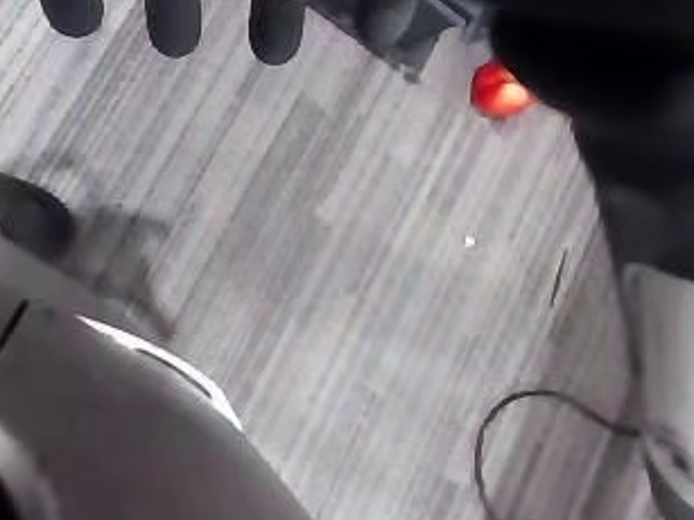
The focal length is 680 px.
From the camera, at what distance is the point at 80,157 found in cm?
55.2

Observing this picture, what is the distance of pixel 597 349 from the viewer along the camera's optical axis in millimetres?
774

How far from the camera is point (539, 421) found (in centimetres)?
74.4

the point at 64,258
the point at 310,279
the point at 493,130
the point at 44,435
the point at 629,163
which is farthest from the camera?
the point at 493,130

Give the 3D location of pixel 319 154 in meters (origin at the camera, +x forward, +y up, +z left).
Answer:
(0.644, 0.100, 0.026)

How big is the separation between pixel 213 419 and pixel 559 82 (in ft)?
0.35

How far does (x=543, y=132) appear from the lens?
0.75 metres

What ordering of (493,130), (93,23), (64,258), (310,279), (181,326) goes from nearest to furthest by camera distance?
(93,23), (64,258), (181,326), (310,279), (493,130)

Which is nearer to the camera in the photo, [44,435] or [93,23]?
[44,435]

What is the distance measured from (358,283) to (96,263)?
0.801 feet

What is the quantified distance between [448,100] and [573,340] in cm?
28.1

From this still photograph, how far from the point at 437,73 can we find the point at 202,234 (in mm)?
290

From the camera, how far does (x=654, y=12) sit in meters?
0.06

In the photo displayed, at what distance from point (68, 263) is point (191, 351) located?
131 mm

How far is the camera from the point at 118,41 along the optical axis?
56.3 centimetres

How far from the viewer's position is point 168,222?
586 mm

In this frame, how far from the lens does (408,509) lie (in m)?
0.69

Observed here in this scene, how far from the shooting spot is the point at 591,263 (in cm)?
77.2

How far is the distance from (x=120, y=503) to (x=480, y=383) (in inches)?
24.91

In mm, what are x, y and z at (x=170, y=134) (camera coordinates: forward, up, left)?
(584, 111, 155)

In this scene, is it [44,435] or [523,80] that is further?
[44,435]

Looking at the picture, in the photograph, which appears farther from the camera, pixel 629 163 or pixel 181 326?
pixel 181 326

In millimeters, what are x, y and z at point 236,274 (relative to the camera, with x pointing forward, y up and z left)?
(612, -13, 100)
